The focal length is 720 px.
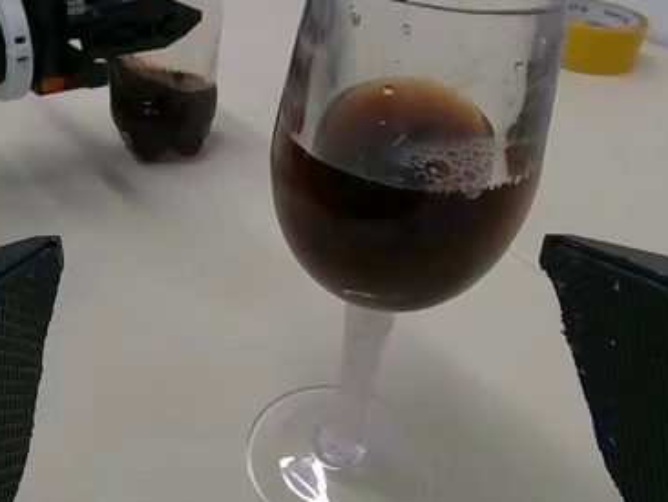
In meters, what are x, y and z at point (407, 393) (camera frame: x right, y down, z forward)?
(0.029, 0.057, 0.303)

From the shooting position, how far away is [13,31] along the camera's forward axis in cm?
31.8

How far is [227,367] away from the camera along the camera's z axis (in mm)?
299

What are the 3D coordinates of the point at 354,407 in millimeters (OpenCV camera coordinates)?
(6, 55, 263)

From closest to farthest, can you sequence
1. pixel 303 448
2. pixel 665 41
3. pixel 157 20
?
pixel 303 448, pixel 157 20, pixel 665 41

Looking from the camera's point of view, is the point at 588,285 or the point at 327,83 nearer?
the point at 588,285

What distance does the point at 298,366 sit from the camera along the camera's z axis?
1.006 feet

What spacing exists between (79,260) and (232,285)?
0.076 metres

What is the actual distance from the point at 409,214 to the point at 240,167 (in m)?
0.259

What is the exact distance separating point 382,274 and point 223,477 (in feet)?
0.363

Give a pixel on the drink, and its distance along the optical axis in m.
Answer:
(400, 209), 0.180 m

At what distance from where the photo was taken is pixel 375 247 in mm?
187

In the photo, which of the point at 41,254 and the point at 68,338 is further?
the point at 68,338

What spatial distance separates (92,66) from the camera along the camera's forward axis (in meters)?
0.361

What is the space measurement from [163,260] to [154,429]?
103mm

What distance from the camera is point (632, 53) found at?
2.015 ft

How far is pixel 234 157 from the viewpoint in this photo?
1.426ft

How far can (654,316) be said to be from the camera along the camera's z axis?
84 millimetres
